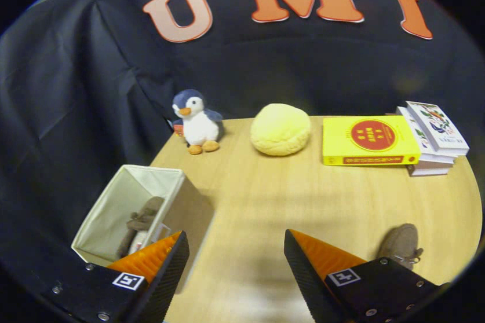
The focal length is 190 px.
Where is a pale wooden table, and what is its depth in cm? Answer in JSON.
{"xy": [253, 213], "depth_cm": 41.2}
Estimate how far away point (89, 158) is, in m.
0.723
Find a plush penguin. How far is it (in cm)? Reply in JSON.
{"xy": [199, 122], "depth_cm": 58.3}
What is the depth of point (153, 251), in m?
0.103
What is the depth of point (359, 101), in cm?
55.0
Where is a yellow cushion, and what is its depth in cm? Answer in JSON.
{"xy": [280, 129], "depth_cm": 45.9}
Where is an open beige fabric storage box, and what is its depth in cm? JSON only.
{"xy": [123, 209], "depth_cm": 39.1}
